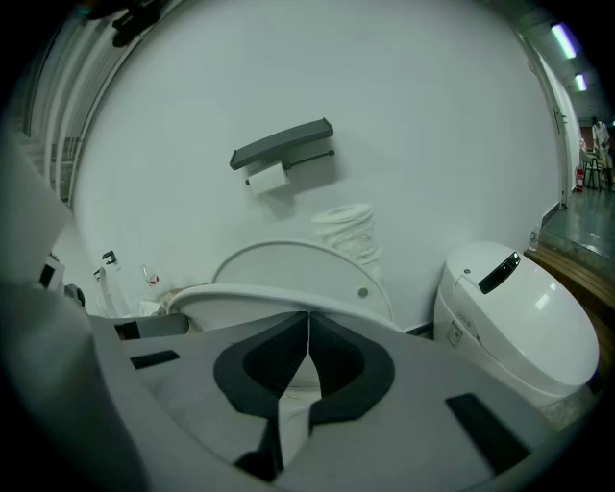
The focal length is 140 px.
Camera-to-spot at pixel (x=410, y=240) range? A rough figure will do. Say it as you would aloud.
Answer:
Four hundred seventy-five millimetres.
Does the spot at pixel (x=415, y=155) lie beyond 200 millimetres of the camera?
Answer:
Yes.
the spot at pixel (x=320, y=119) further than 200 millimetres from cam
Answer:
Yes.
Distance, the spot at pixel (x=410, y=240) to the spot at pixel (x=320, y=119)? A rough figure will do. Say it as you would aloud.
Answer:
Five hundred thirteen millimetres.
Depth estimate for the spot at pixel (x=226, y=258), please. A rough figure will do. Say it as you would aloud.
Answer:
Two hundred fifteen millimetres.
